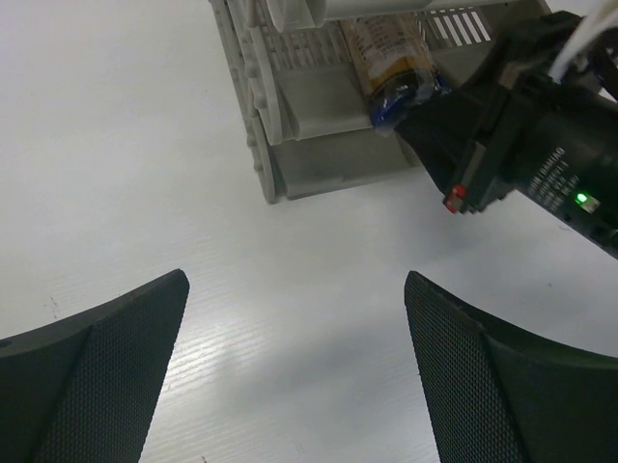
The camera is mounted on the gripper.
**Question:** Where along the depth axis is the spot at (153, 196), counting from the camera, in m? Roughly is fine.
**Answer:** 0.37

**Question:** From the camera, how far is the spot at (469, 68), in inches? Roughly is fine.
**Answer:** 13

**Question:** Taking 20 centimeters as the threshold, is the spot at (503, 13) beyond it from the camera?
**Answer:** yes

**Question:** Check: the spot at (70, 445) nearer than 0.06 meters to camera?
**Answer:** no

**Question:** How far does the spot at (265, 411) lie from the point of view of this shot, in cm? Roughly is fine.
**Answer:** 32

